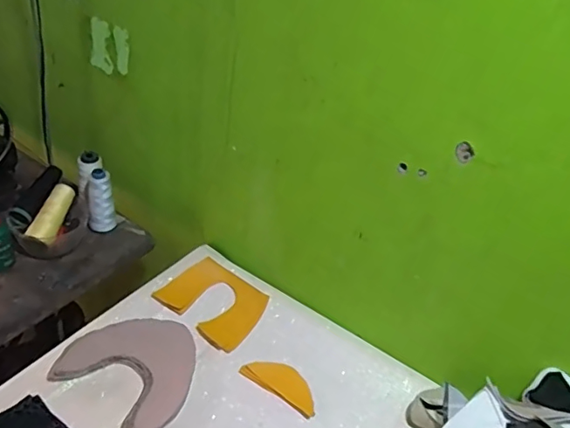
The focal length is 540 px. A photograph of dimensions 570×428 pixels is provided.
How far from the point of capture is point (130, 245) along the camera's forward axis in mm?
928

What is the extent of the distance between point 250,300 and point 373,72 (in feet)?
1.299

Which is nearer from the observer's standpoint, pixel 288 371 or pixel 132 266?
pixel 288 371

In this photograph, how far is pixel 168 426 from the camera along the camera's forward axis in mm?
658

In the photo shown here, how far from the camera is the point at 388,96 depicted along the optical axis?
2.024 feet

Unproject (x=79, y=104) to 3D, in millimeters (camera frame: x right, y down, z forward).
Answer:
(-381, -204, 994)

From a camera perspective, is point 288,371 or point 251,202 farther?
point 251,202

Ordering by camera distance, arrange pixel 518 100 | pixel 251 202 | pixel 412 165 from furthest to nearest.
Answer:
pixel 251 202
pixel 412 165
pixel 518 100

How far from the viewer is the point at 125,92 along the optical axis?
0.898m

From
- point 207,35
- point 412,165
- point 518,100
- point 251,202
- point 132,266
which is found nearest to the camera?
point 518,100

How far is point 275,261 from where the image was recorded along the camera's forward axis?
836mm

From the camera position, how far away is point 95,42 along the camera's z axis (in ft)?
2.857

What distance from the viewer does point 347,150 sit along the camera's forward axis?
2.254 ft

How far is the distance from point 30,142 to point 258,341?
626 millimetres

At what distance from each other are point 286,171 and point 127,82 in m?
0.325

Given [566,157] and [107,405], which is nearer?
[566,157]

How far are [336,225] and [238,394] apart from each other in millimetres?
259

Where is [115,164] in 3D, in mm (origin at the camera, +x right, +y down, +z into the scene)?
(-312, -91, 989)

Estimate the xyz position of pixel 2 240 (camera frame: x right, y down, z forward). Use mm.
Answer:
(-429, 40, 807)

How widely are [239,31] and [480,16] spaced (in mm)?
303

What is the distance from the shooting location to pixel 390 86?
0.611m

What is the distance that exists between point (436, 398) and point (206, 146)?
0.479 meters

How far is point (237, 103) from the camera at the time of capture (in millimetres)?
754
